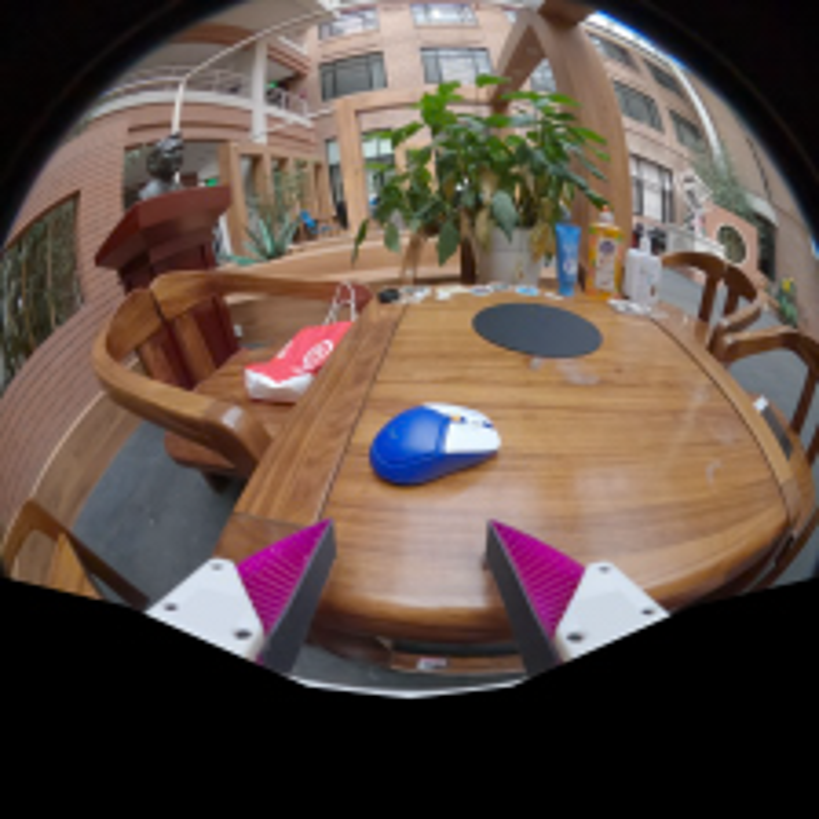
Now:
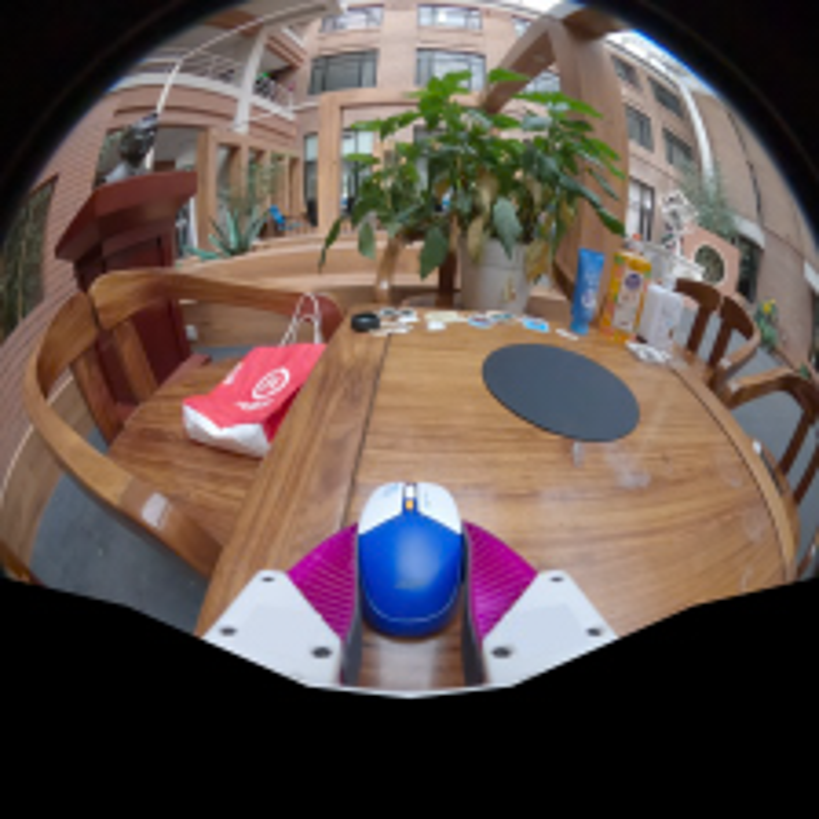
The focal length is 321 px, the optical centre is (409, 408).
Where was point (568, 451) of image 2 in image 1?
[527, 363]
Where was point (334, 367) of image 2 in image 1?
[364, 324]
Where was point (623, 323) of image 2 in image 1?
[603, 283]
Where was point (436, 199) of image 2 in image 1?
[448, 196]
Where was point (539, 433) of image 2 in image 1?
[507, 352]
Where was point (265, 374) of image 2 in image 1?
[312, 346]
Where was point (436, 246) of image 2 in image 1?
[449, 237]
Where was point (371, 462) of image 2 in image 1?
[387, 370]
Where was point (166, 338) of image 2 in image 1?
[216, 333]
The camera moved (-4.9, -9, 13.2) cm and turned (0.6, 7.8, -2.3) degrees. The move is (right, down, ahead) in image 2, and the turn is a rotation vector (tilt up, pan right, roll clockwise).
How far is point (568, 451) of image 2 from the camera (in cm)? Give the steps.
In image 1: (527, 363)
Lens distortion: too large to triangulate
Depth ≈ 27.1 cm
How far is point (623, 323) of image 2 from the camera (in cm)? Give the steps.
In image 1: (603, 283)
Lens distortion: too large to triangulate
Depth ≈ 48.9 cm
